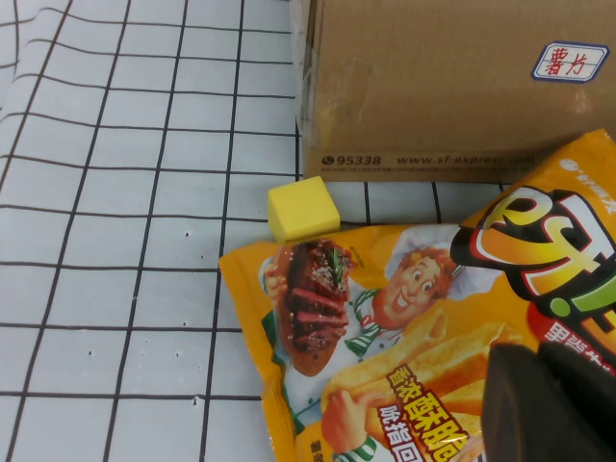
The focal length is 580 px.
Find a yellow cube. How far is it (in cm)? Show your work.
Position in the image: (302, 211)
Edges: (268, 218), (332, 202)
Apparent span = sqrt((332 - 268)**2 + (218 - 202)**2) = 66 px
True span ~ 4.2 cm
Distance = focal length * true span / apparent span = 580 * 4.2 / 66 = 36.9 cm
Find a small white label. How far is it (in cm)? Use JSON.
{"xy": [565, 62], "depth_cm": 32.5}
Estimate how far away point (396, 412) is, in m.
0.249
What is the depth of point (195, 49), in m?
0.497
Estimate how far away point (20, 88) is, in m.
0.449
